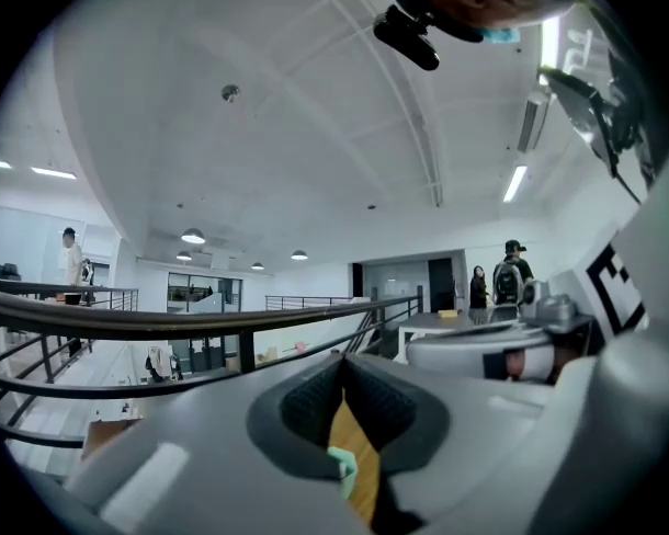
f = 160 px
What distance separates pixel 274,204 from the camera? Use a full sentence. The range from the camera to pixel 274,204 is 411.8 cm.
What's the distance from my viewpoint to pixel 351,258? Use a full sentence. The camera is separated from pixel 351,258 by 526.9 cm.
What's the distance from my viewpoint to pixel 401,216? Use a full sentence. Pixel 401,216 is at a depth of 449.9 cm.
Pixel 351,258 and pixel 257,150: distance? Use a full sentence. Measured in 3D, the distance from pixel 351,258 to pixel 257,150 is 384.9 cm.
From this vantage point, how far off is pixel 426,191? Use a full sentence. The distance between the lens and pixel 426,191 is 359.0 cm.
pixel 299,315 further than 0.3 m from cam yes
